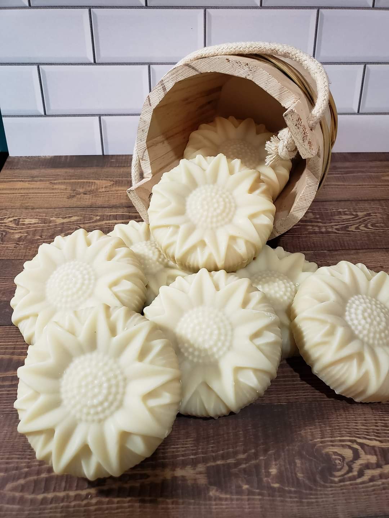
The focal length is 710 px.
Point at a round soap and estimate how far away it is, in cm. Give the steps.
Position in the image: (98, 391)
Edge pixels: (53, 468), (142, 316)
Size in the image = √((142 − 53)² + (468 − 316)²) = 176 px
True size ≈ 8.4 cm
Depth = focal length × true size / size in the image = 710 × 8.4 / 176 = 33.9 cm
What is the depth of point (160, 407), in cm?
33.7
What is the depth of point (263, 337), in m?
0.364
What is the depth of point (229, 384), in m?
0.356
